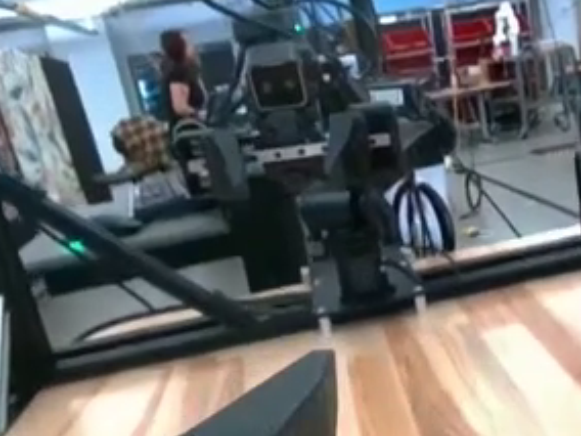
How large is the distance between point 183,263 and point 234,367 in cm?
47.9

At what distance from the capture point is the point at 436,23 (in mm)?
4962

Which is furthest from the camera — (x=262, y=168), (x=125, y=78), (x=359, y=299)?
(x=125, y=78)

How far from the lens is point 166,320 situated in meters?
0.826

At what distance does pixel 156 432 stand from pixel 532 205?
3905 mm

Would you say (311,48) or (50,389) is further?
(50,389)

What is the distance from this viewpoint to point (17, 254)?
0.733 meters

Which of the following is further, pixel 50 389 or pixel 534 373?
pixel 50 389

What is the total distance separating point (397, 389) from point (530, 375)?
114 mm

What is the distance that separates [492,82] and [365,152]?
4.780 metres

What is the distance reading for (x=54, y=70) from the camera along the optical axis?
4.918 metres

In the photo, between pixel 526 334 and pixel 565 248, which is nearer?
pixel 526 334

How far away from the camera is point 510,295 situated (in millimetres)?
711

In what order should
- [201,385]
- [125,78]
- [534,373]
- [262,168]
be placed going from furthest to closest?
1. [125,78]
2. [201,385]
3. [262,168]
4. [534,373]

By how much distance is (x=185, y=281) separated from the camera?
74.9cm

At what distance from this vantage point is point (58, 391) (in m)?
0.745

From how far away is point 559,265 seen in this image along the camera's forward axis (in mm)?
740

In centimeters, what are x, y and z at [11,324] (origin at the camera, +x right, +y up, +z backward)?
(-28.0, -11.1, -73.8)

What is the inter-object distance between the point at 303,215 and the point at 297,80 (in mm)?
196

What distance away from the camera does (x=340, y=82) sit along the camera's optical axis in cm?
62.7

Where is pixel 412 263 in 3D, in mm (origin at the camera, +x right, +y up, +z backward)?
(151, -55, -804)

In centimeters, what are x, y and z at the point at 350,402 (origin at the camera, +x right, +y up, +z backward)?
(5.2, -15.7, -55.9)

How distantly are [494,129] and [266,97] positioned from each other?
4.871 metres
